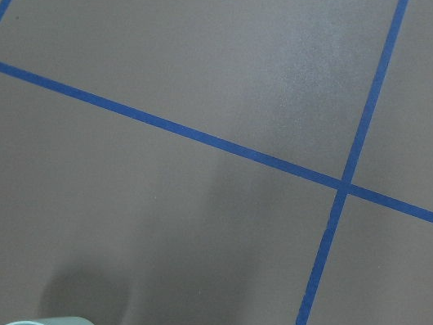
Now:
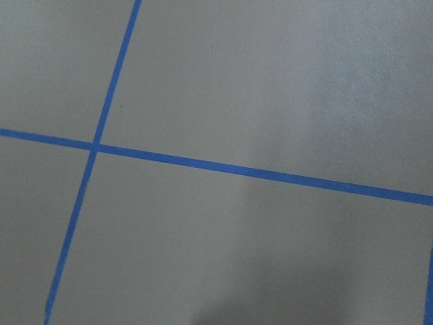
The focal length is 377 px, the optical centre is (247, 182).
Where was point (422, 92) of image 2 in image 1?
[348, 73]
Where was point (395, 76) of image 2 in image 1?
[325, 50]
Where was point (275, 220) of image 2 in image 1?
[171, 177]
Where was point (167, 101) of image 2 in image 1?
[75, 22]
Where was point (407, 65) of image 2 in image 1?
[339, 42]
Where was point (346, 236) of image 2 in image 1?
[243, 205]
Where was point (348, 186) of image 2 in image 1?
[255, 154]
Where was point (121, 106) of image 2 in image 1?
[18, 17]
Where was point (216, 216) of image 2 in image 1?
[106, 161]
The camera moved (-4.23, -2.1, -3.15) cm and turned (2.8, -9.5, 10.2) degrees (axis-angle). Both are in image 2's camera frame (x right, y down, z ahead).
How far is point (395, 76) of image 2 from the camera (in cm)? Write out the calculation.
In image 1: (325, 50)
Lens distortion: small
Corrected for the turn = (325, 50) rotated by (-2.8, 9.5, -10.2) degrees = (367, 47)
Shift in y = 47 - 76 = -29 px
Pixels from centre = 47 - 182 = -135 px
Depth = (focal length * move down - pixels from centre * move ahead) / shift = (377 * (-2.1) - (-135) * (-3.15)) / (-29) = (-791.7 - 425.25) / (-29) = -1216.95 / (-29) = 42.0 cm
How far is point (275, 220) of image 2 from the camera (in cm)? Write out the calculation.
In image 1: (171, 177)
Lens distortion: small
Corrected for the turn = (171, 177) rotated by (-2.8, 9.5, -10.2) degrees = (236, 203)
Shift in x = 236 - 275 = -39 px
Pixels from centre = 236 - 247 = -11 px
Depth = (focal length * move right - pixels from centre * move ahead) / shift = (377 * (-4.23) - (-11) * (-3.15)) / (-39) = (-1594.71 - 34.65) / (-39) = -1629.36 / (-39) = 41.8 cm
